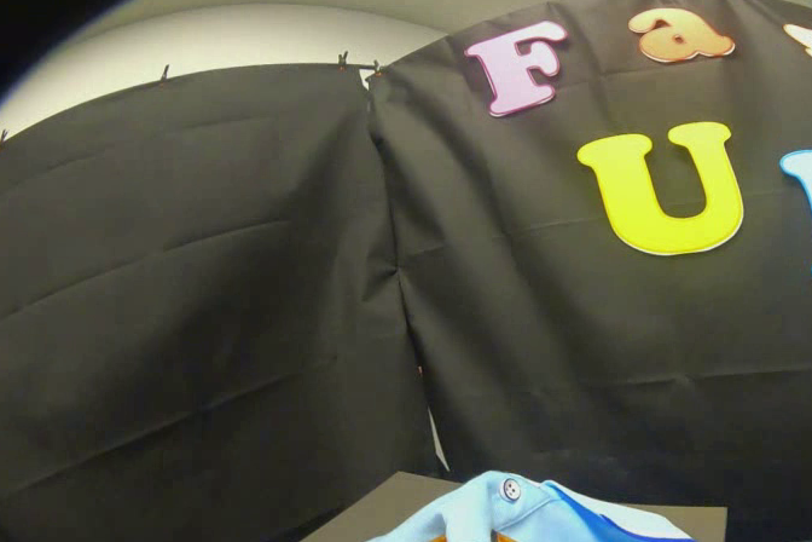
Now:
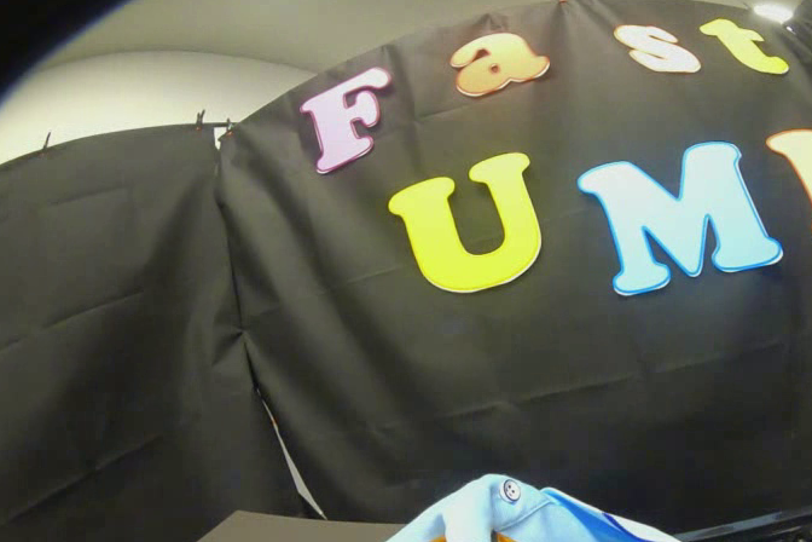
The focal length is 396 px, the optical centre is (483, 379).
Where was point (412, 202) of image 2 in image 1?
[604, 155]
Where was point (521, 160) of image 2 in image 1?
[722, 130]
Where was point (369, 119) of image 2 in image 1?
[548, 68]
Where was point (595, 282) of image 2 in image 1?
[793, 265]
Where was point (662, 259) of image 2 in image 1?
out of view
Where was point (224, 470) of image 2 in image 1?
[357, 419]
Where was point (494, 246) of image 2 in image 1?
[695, 211]
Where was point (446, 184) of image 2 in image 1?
[642, 142]
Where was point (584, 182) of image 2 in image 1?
[786, 163]
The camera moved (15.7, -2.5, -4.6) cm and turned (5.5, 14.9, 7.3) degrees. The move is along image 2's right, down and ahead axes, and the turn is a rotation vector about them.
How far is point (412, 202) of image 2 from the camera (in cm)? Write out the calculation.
Match in image 1: (604, 155)
Lens distortion: too large to triangulate
Depth by eye ~ 77.2 cm
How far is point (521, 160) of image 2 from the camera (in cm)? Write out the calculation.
Match in image 1: (722, 130)
Lens distortion: too large to triangulate
Depth by eye ~ 68.5 cm
